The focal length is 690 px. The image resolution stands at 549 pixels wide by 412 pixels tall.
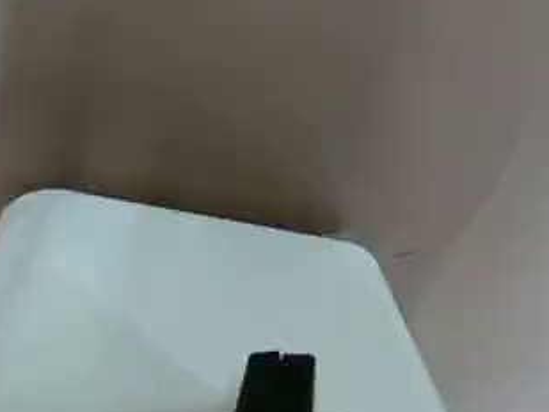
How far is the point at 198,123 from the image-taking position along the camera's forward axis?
0.730ft

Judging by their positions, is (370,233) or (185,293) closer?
(185,293)

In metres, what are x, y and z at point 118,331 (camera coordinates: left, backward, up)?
(0.039, -0.179, -0.031)

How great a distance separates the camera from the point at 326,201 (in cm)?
24.9

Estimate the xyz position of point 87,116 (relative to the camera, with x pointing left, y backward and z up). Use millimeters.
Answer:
(57, -216, 28)

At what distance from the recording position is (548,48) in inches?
8.71

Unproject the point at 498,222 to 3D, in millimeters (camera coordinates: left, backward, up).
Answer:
(-88, -266, -7)

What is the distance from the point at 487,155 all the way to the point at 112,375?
0.15m

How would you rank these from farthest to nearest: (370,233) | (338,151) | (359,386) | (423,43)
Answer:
(370,233) → (338,151) → (423,43) → (359,386)

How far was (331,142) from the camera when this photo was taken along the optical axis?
23.3cm

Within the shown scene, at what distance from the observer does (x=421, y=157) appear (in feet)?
0.79

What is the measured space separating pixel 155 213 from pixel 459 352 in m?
0.16

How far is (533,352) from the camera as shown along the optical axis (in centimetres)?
31.9

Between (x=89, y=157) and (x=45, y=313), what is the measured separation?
0.209ft

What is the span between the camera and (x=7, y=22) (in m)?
0.20

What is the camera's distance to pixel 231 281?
0.21 metres

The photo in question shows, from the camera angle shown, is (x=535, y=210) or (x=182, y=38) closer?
(x=182, y=38)

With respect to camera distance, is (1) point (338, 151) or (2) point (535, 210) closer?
(1) point (338, 151)

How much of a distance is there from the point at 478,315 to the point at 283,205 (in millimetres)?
110

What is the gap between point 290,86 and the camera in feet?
0.72

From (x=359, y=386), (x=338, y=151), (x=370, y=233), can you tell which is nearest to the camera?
(x=359, y=386)

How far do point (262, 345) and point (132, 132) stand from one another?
3.17 inches
